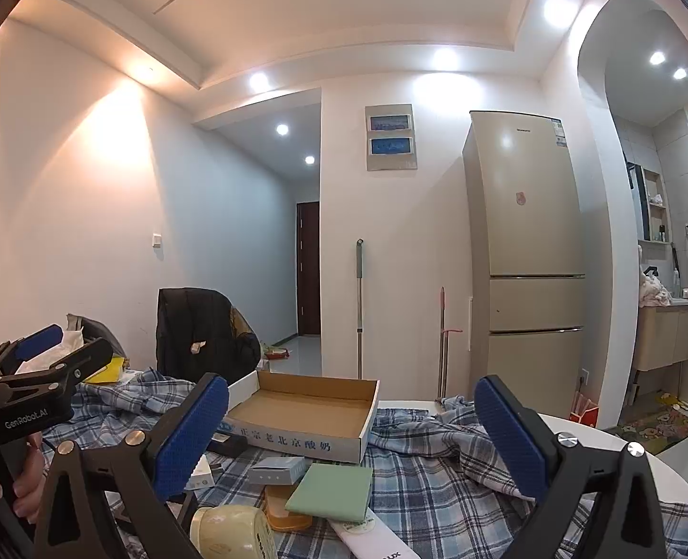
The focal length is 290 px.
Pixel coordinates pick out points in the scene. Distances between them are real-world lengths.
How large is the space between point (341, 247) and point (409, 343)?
2.393ft

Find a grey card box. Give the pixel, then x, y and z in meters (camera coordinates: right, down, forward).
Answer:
[275, 470], at (-0.068, 0.185, 0.235)

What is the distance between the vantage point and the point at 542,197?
42.79 inches

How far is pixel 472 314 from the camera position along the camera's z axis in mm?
1571

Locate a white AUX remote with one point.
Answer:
[378, 548]

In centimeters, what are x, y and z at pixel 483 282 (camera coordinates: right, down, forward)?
(67.4, 0.8, 130.5)

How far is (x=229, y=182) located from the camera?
113.57 inches

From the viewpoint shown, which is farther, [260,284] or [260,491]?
[260,284]

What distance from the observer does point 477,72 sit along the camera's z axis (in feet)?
5.217

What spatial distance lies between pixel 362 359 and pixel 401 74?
6.658 ft

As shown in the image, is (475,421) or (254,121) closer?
(475,421)

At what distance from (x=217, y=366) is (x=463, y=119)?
85.11 inches

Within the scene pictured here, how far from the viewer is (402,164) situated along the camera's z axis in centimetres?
173.6

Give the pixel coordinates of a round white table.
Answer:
(658, 476)

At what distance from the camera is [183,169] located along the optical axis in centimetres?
215.6

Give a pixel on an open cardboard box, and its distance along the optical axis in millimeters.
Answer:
(302, 410), 447 millimeters

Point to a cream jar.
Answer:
(237, 544)

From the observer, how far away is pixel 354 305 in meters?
1.802

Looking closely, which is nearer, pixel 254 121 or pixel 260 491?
pixel 260 491

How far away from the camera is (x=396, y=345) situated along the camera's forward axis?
1732 millimetres

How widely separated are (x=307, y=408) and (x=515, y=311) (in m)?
1.072

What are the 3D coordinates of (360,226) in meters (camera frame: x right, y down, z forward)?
(0.103, -0.331, 1.805)
